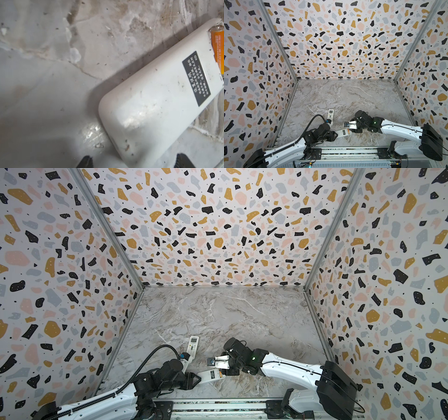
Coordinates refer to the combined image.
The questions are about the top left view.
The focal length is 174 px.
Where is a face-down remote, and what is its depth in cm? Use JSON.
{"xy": [157, 97], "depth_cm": 11.3}
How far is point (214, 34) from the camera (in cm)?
14.3
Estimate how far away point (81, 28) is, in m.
0.106
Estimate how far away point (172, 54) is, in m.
0.123
